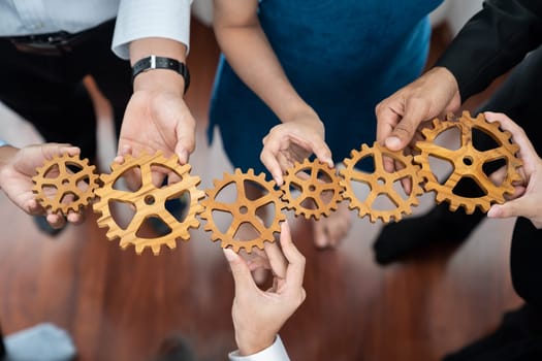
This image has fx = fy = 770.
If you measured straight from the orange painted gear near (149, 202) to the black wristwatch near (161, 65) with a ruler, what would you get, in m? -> Approximately 0.170 metres
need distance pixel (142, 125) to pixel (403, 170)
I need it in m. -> Approximately 0.311 metres
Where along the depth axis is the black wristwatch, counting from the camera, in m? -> Approximately 0.928 metres
